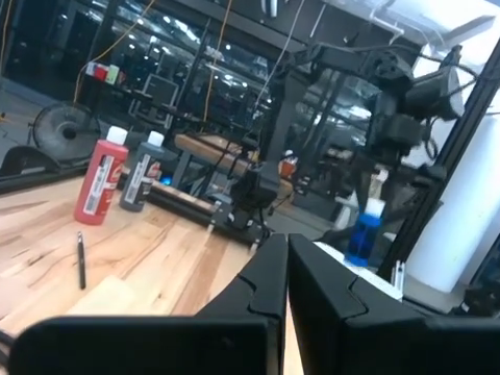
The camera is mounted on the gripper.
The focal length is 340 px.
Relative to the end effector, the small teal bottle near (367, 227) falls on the right.
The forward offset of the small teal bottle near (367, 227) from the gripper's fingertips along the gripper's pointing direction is 14.5 inches.
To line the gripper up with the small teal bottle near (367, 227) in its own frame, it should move 5.9 inches to the right and 6.8 inches down.
